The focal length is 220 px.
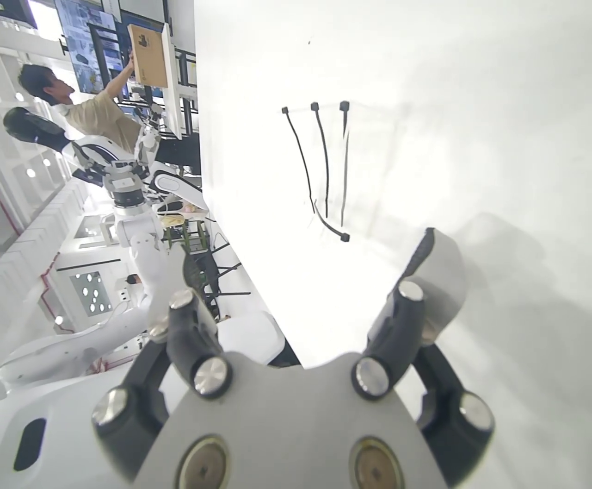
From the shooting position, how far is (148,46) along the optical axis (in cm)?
122.3

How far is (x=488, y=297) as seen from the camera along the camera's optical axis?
0.112m

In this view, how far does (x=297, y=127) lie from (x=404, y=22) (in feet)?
0.407

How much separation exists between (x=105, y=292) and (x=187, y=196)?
473.9 centimetres

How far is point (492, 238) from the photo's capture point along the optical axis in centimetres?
10.7

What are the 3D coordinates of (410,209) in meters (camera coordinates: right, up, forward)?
(0.074, 0.017, 0.140)

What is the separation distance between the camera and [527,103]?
0.091 metres

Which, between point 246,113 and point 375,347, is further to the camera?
point 246,113

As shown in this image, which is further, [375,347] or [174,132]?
[174,132]

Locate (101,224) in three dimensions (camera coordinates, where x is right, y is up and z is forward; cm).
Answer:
(-440.1, 23.4, 453.0)

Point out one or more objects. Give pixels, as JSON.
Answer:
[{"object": "black zip ties", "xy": [326, 162]}]

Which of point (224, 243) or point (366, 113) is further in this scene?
point (224, 243)

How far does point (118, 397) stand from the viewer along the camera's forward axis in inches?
2.48

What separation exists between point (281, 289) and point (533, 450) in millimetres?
255

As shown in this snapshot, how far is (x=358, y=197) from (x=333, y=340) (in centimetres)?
15.4

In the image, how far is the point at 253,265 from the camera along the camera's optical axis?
0.396m

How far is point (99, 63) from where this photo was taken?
161.3cm

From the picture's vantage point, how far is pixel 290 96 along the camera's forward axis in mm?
231
